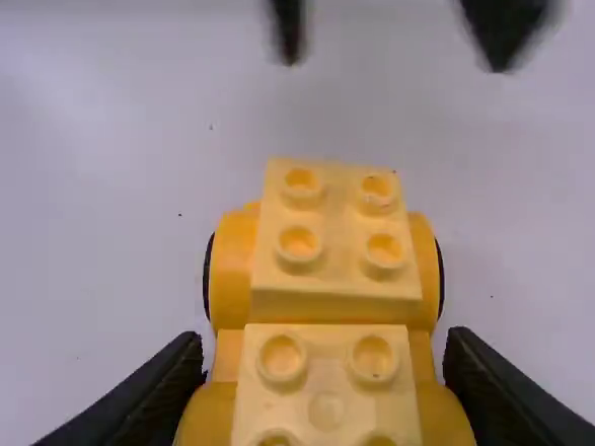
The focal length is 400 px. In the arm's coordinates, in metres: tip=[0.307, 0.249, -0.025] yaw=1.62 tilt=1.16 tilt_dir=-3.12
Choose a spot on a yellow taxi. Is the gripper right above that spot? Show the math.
Yellow taxi: at (335, 238)
Where the gripper would land: (328, 353)
Gap right in the picture ≈ 0.001 m
Gap up in the picture ≈ 0.014 m
Picture right, in the arm's axes = (cos(yaw), sin(yaw)) = (cos(1.62), sin(1.62)) = (-0.049, 0.999)
Picture up, in the arm's axes = (-sin(yaw), cos(yaw)) = (-0.999, -0.049)
Move = gap right * picture right + gap up * picture up = 0.001 * (-0.049, 0.999) + 0.014 * (-0.999, -0.049) = (-0.014, 0.000) m
Goal = tip + move = (0.307, 0.249) + (-0.014, 0.000) = (0.293, 0.249) m
Distance to move = sqrt((-0.014)^2 + 0.000^2) = 0.014 m
Lined up (within 0.02 m)? 0.014 < 0.02, so yes
